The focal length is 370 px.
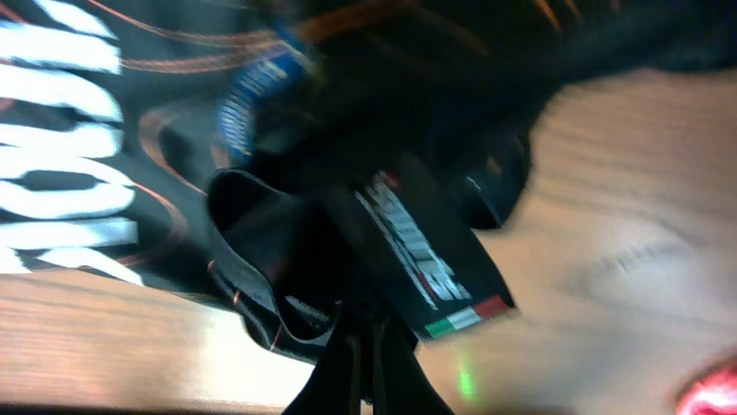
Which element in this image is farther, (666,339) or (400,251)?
(666,339)

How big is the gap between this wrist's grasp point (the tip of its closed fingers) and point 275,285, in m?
0.03

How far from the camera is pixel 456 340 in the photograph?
21.1 cm

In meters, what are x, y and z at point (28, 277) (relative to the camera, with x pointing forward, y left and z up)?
(0.169, 0.154, -0.033)

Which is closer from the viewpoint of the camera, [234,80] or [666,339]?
[234,80]

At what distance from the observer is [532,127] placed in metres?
0.13

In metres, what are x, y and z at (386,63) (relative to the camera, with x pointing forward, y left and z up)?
(0.110, -0.006, 0.042)

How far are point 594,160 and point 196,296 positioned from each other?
18.3 cm

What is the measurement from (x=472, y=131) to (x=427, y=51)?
0.03m

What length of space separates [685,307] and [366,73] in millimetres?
218

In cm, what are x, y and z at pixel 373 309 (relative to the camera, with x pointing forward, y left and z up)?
(9.2, -0.2, -2.6)

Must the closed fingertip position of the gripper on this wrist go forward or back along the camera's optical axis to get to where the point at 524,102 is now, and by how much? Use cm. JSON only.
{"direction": "forward", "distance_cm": 3.0}

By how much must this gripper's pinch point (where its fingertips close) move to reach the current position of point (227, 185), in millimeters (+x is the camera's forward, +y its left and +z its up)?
(14, 40, 41)

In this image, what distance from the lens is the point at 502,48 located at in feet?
0.37

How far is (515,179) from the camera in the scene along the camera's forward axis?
5.45 inches

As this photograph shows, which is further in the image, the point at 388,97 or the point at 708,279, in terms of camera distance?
the point at 708,279

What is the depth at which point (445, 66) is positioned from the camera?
11.3cm

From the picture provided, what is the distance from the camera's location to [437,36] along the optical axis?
0.358ft

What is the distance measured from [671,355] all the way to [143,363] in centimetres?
32.2

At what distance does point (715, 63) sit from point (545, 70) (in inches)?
2.26

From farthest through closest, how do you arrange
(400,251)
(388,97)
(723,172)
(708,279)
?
(708,279), (723,172), (388,97), (400,251)

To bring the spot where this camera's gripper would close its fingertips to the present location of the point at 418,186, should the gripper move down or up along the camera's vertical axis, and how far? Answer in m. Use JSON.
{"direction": "up", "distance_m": 0.040}

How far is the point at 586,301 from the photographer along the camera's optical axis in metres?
0.20

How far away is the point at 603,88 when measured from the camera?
12.5cm

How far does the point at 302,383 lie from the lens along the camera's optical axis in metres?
0.24

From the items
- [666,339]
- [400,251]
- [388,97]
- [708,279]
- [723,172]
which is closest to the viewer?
[400,251]

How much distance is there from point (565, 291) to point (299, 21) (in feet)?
0.58
